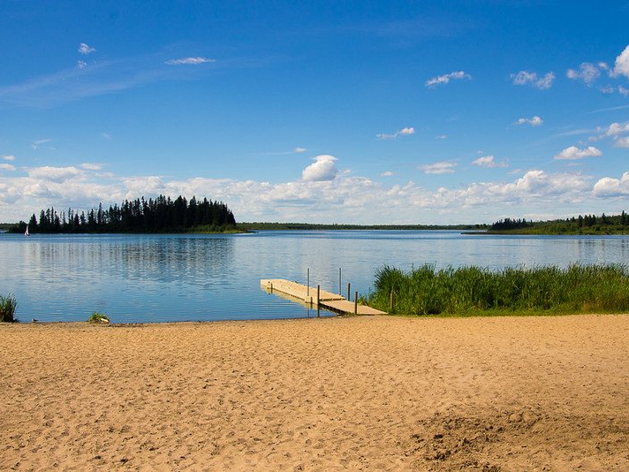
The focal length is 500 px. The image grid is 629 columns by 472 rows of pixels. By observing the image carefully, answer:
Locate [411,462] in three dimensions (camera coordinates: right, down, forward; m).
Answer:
(1.08, 2.52, 5.52)

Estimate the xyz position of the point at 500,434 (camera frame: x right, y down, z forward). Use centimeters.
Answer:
(234, 250, 622)

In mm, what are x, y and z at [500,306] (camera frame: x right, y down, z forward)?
(7027, 2658, 18681)

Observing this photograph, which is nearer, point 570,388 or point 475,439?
point 475,439

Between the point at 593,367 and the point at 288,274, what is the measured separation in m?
28.3

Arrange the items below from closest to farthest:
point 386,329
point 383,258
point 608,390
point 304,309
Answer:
point 608,390, point 386,329, point 304,309, point 383,258

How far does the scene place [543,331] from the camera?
43.8ft

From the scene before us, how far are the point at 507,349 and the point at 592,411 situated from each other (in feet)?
13.4

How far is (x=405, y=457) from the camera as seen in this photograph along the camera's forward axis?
18.6 feet

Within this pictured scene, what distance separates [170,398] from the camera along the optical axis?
7.91 metres

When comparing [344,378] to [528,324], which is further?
[528,324]

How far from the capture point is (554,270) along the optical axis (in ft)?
70.2

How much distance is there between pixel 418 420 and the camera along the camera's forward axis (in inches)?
267

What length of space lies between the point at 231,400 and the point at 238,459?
2.07m

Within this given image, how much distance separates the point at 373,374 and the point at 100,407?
455 cm

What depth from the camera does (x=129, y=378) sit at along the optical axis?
904 cm

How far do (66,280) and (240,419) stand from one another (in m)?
29.9

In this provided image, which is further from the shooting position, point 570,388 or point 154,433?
point 570,388

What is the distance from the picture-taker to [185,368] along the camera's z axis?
31.8 ft

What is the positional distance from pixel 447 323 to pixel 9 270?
3599cm

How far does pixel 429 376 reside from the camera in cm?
894

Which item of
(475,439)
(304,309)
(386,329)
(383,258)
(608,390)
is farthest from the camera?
(383,258)

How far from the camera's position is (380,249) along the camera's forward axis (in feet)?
225
